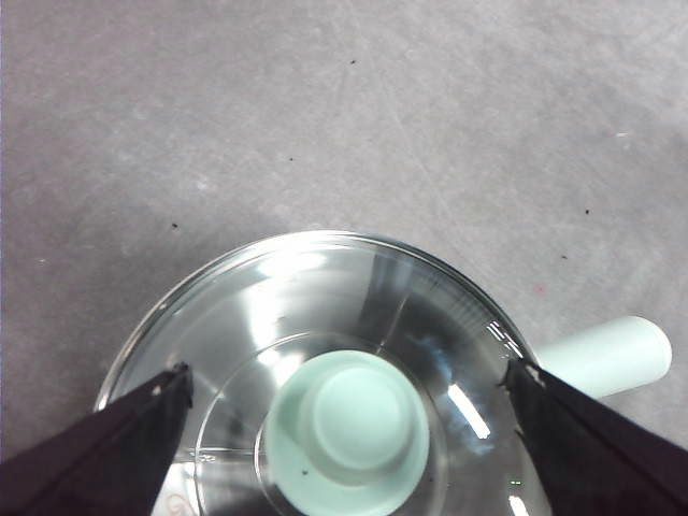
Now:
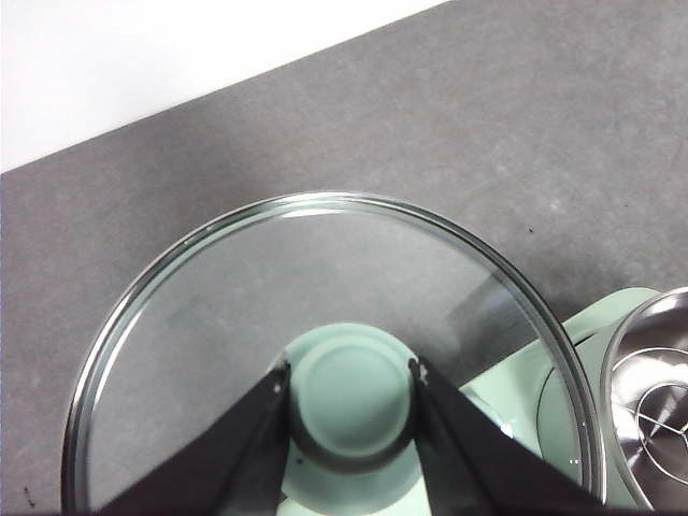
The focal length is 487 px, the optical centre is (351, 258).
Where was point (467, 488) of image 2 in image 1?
on the gripper
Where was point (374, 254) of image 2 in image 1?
out of view
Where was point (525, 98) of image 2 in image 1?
[146, 63]
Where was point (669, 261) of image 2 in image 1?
[351, 209]
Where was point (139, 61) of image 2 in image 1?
out of view
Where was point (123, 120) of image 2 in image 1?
out of view
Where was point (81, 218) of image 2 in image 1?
out of view
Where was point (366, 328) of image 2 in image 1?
moved
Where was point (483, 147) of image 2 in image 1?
[96, 137]
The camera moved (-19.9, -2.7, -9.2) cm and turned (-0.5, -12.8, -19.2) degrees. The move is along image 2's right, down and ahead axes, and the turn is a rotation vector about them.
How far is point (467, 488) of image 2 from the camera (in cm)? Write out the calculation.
Match in image 1: it moves with the camera, so can't triangulate
Depth ≈ 7.8 cm
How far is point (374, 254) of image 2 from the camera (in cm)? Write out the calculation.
Match in image 1: out of view, so can't triangulate
Depth ≈ 42.1 cm
